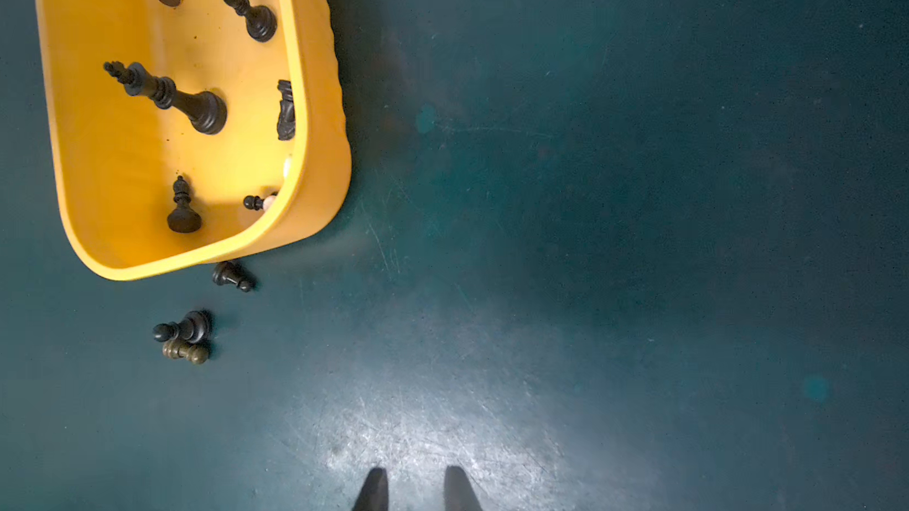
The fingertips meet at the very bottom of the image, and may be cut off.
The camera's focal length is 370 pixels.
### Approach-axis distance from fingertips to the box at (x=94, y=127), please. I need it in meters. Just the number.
0.180

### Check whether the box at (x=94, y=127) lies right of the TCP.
no

